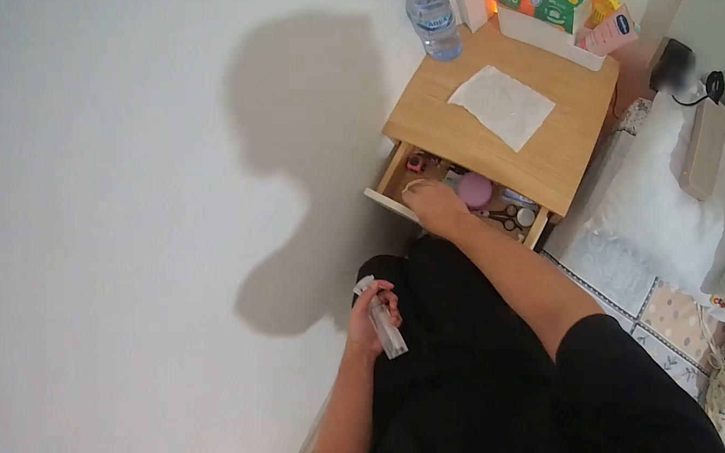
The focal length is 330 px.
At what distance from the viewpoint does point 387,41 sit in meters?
0.53

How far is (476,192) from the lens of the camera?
2.126ft

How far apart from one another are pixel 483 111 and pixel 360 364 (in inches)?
20.27

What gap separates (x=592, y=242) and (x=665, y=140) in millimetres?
238

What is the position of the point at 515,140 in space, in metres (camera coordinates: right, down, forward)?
(0.276, -0.168, 0.555)

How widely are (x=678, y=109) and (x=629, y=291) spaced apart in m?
0.35

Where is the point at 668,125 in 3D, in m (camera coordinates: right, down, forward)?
(0.499, -0.198, 0.359)

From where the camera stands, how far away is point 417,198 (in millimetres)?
581

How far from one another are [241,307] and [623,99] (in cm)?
98.1

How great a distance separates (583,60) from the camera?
494 millimetres

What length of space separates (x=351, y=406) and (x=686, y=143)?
0.70 meters

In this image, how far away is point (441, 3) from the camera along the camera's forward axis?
1.572ft

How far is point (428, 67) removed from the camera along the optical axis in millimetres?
649

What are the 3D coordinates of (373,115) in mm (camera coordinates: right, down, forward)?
(20, -222, 637)

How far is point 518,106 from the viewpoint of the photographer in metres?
0.56

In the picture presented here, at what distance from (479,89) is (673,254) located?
0.47m

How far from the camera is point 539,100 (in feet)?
1.79

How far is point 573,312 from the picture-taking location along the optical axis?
0.31m
